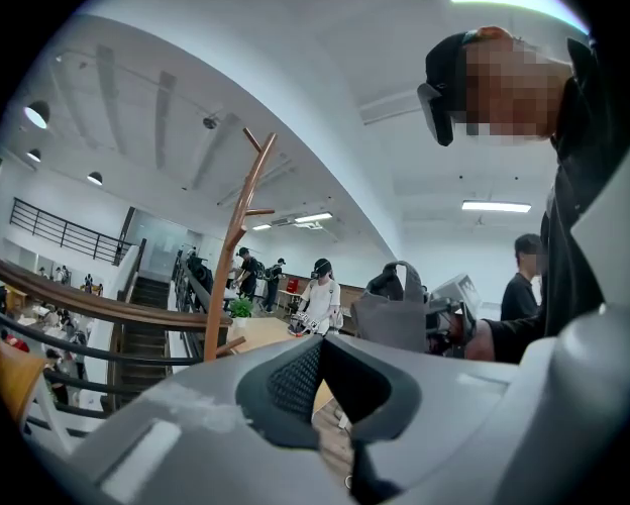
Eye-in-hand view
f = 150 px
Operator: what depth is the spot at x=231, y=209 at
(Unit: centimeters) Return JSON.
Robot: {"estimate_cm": 402.2}
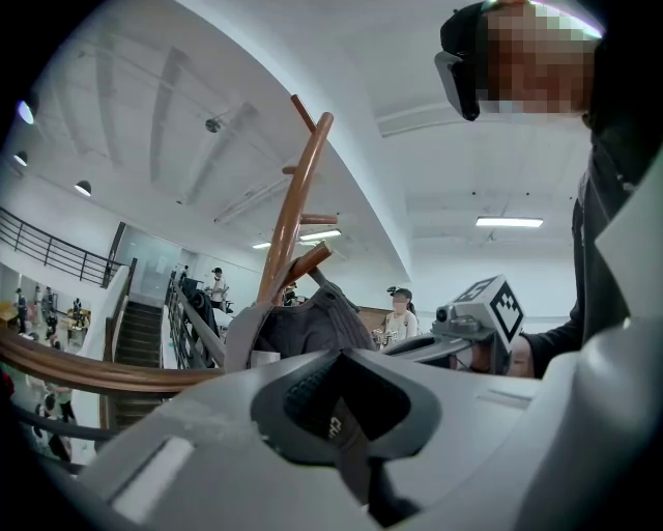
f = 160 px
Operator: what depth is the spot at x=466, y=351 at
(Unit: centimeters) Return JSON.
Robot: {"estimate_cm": 13.4}
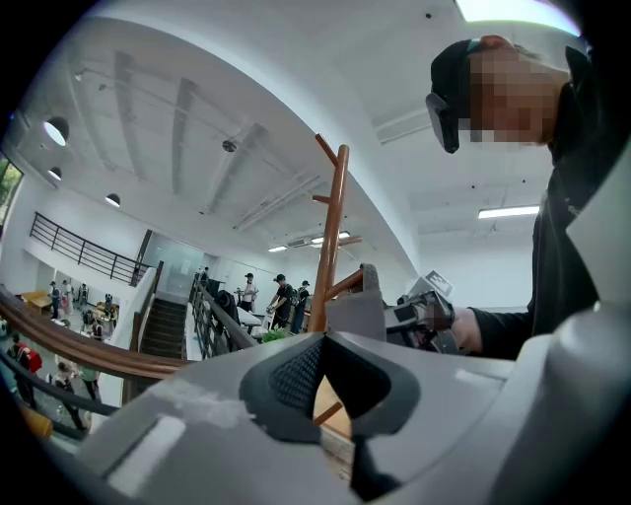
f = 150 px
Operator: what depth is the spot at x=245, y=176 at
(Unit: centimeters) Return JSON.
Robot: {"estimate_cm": 236.1}
